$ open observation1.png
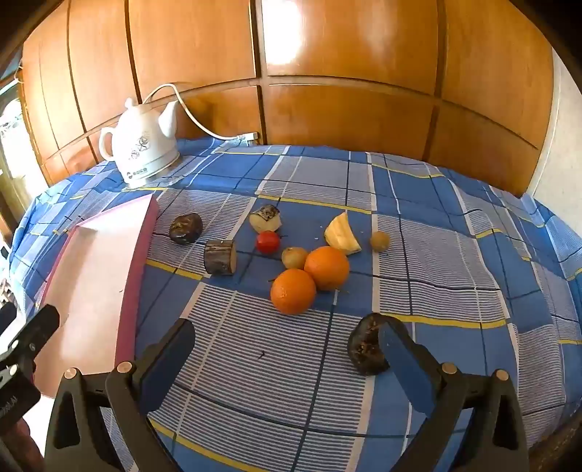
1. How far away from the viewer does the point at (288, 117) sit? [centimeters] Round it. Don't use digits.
forty-three centimetres
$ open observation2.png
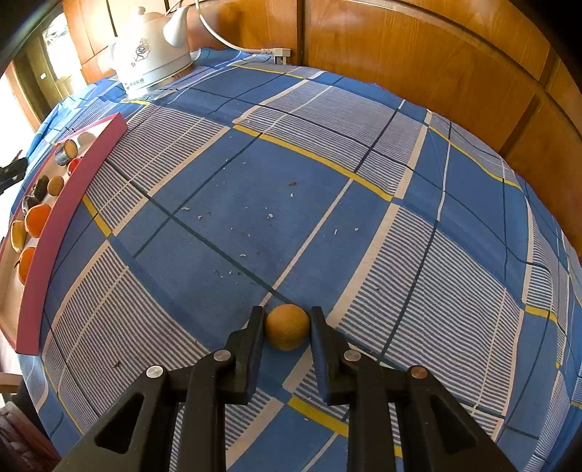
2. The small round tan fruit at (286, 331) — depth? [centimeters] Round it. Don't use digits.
ten centimetres
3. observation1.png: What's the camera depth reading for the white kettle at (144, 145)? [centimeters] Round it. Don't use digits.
thirty-four centimetres
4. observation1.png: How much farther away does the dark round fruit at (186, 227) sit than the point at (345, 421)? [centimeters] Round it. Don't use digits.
twelve centimetres
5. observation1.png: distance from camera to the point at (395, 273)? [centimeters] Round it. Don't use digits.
twenty-two centimetres
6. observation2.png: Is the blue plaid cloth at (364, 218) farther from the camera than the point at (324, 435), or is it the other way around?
the blue plaid cloth at (364, 218)
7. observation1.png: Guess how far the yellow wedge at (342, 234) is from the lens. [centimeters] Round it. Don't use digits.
twenty-three centimetres
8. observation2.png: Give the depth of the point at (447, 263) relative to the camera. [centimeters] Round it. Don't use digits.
thirteen centimetres
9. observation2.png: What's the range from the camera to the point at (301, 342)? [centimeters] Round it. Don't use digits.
eleven centimetres
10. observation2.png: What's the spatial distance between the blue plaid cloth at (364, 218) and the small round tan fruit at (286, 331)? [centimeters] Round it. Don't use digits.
nine centimetres
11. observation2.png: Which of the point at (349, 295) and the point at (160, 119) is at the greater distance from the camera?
the point at (160, 119)
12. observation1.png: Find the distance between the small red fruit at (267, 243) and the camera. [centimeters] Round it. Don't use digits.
twenty-three centimetres
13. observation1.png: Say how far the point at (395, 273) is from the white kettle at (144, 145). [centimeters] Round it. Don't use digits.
forty-eight centimetres
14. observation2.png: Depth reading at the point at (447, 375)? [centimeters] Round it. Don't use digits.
ten centimetres
